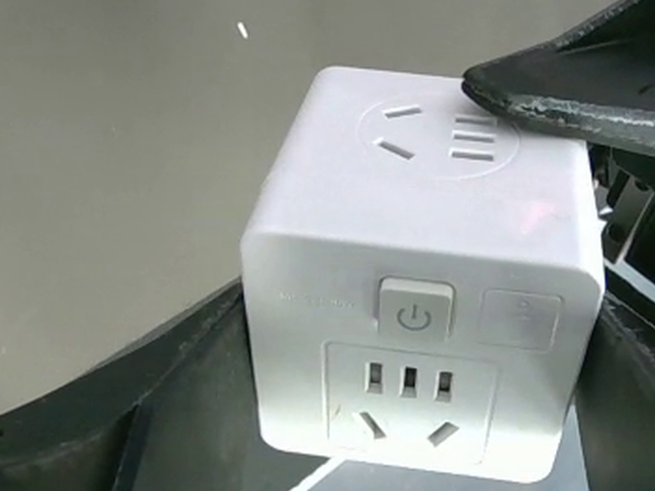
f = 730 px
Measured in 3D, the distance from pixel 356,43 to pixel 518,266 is 281 millimeters.
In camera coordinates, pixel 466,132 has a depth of 136 millimeters.
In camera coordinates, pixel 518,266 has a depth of 113 millimeters.
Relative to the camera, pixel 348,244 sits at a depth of 117 millimeters.
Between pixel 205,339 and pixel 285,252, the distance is 19 millimeters.
